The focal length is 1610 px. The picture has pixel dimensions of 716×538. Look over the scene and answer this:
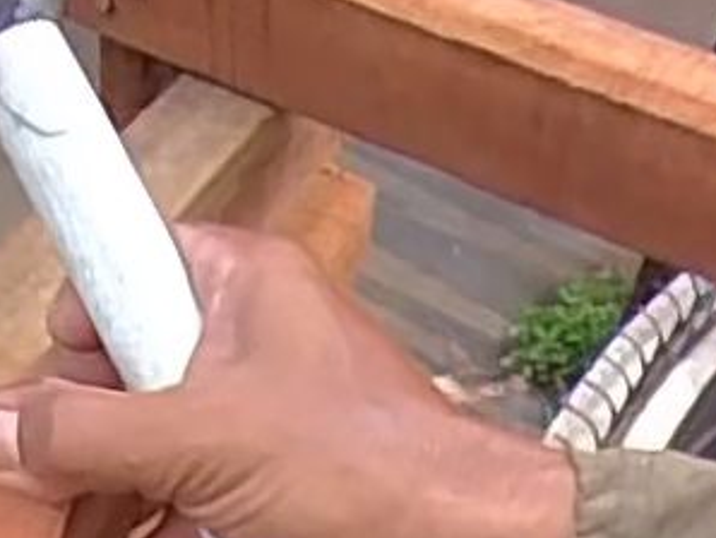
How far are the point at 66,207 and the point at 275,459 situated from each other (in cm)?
9.4

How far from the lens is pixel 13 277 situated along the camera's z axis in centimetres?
48.4

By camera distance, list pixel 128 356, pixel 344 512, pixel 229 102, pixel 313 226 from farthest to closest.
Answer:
pixel 313 226 > pixel 229 102 > pixel 128 356 > pixel 344 512

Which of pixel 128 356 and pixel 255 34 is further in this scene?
pixel 255 34

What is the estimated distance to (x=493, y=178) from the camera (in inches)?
21.23

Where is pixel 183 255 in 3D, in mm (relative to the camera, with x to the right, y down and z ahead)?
(-43, -3, 396)

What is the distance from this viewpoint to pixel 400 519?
348 millimetres

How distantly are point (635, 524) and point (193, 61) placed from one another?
0.28 meters

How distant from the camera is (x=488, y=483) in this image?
355mm

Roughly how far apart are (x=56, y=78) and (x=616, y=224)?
199 millimetres

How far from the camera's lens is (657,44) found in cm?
49.7

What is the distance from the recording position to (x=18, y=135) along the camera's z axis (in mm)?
398

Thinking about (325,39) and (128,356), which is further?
(325,39)

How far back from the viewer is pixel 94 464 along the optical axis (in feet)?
1.14

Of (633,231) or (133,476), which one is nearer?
(133,476)

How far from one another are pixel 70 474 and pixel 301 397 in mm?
54

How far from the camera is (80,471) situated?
13.81 inches

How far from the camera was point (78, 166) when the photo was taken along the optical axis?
1.287 feet

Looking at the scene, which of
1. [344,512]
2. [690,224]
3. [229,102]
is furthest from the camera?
[229,102]

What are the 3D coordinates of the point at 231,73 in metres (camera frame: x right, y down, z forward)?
(-0.044, -0.069, 0.566)

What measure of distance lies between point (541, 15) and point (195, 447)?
22.8cm

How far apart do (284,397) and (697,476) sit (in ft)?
0.30

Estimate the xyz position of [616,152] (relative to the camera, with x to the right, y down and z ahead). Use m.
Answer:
(0.079, -0.035, 0.501)
